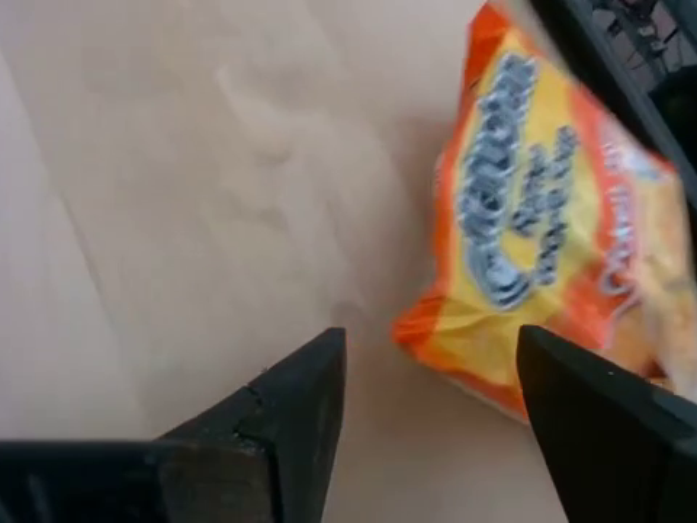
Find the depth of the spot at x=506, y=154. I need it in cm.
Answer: Around 13.0 centimeters
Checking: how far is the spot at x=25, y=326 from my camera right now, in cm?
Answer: Around 9.0 centimeters
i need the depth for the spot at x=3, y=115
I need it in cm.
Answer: Around 10.4 centimeters
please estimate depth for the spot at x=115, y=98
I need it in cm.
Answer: Around 11.7 centimeters
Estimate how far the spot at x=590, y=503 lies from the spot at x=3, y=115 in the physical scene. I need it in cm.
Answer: Around 13.5 centimeters
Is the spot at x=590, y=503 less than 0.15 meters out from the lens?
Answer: Yes
